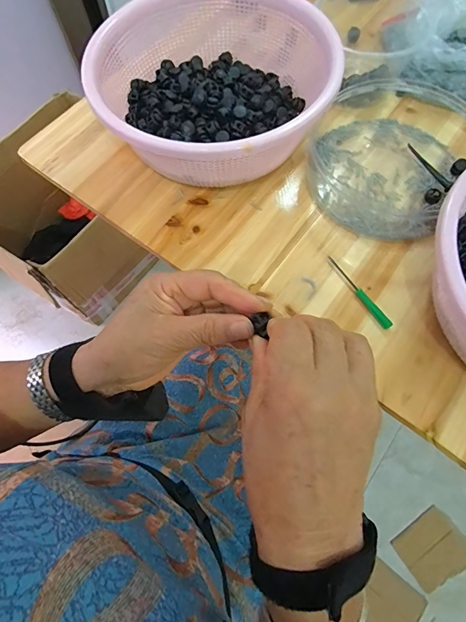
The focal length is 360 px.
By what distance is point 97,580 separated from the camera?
21.2 centimetres

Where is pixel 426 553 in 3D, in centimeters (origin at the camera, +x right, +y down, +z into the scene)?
(52.6, 65.9, 98.7)

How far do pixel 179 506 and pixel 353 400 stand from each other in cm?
29.6

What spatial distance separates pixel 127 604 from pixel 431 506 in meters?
1.090

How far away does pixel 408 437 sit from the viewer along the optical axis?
105.9 cm

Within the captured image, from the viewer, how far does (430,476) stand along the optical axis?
1.037m

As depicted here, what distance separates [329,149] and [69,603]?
50.2cm

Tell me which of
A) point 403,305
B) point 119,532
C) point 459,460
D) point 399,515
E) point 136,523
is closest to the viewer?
point 119,532

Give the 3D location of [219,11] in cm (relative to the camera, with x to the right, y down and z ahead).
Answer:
(-2.2, -49.0, 59.4)

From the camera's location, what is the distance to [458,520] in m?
1.014

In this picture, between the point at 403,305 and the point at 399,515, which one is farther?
the point at 399,515

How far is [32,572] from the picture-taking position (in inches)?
7.45

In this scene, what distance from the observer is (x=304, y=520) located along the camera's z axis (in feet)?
0.560

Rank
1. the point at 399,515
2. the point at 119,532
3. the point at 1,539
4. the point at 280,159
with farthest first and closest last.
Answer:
the point at 399,515 → the point at 280,159 → the point at 119,532 → the point at 1,539

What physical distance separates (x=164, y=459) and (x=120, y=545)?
223 millimetres

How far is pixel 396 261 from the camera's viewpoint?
40.9 centimetres

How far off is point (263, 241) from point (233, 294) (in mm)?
194

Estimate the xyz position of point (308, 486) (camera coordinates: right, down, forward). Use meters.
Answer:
(0.035, 0.082, 0.169)

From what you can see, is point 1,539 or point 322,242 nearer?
point 1,539

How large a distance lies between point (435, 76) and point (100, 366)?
0.566m

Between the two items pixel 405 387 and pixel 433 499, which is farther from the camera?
pixel 433 499

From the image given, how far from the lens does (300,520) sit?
0.561 ft

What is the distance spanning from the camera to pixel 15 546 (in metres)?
0.193
